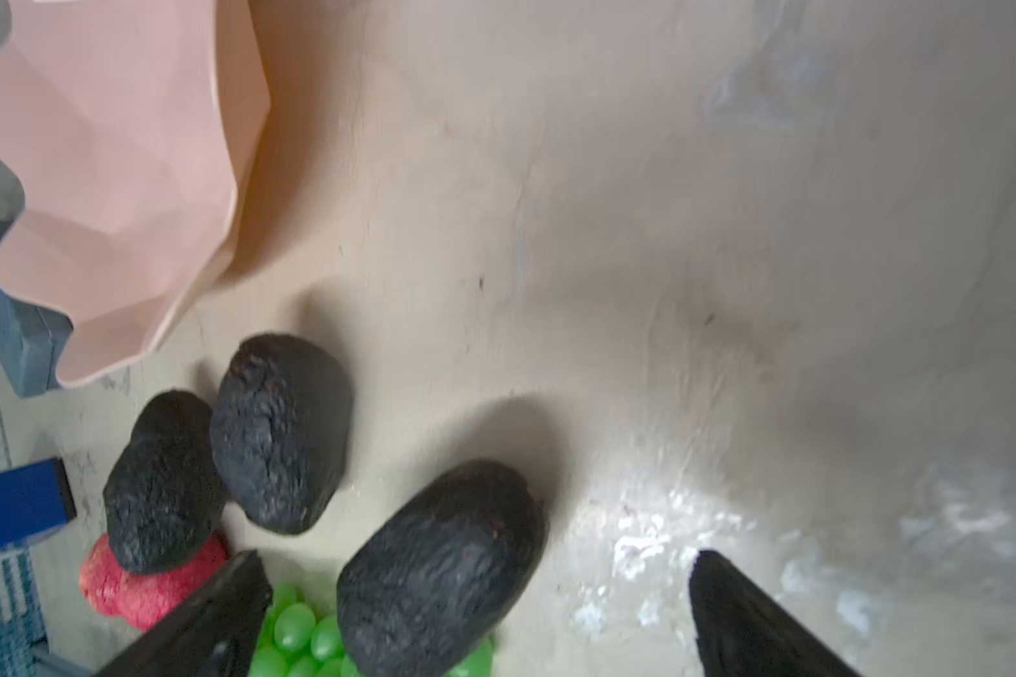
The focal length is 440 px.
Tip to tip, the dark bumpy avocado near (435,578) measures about 3.2 in.
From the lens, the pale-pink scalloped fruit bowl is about 10.9 in away.
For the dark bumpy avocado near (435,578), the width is 1.8 in.
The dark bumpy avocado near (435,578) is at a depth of 5.3 in.
